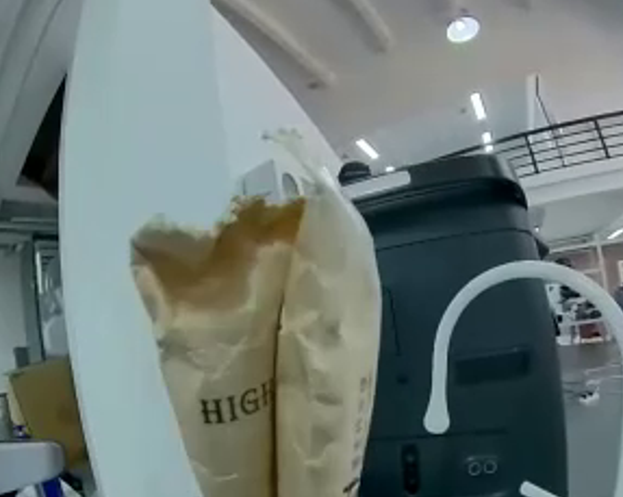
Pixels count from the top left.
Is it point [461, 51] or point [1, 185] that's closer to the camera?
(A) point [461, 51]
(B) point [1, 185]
B
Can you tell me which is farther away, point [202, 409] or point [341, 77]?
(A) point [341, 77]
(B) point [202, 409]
A
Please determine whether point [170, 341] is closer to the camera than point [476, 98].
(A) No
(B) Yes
B
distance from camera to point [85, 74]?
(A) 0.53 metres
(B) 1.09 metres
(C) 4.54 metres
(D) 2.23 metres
A
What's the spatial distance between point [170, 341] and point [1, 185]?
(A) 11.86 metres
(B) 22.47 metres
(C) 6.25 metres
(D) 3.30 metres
D
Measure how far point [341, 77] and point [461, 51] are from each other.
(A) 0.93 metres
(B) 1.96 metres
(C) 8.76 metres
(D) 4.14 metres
B
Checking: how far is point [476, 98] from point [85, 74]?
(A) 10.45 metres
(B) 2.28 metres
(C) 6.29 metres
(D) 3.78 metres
C
